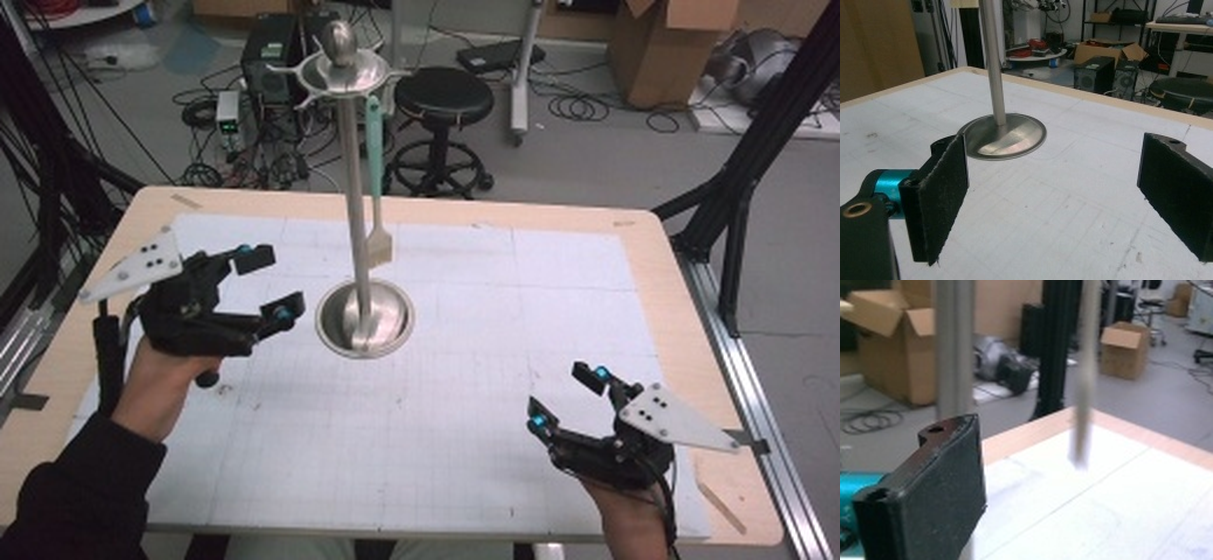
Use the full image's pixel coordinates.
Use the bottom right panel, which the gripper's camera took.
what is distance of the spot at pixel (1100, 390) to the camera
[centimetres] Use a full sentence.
Looking through the camera, the spot at pixel (1100, 390) is about 274.3 centimetres away.
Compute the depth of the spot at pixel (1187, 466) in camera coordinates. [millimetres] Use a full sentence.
Along the camera's viewing axis, the spot at pixel (1187, 466) is 601 millimetres out.
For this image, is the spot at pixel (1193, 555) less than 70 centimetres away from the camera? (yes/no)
yes
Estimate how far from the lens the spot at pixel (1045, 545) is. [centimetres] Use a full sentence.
From where the picture was taken, the spot at pixel (1045, 545) is about 43.4 centimetres away.
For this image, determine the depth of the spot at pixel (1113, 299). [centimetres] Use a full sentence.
The spot at pixel (1113, 299) appears at a camera distance of 354.3 centimetres.
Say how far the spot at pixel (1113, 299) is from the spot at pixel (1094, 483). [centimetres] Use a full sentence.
The actual distance between the spot at pixel (1113, 299) and the spot at pixel (1094, 483) is close to 327.8 centimetres.
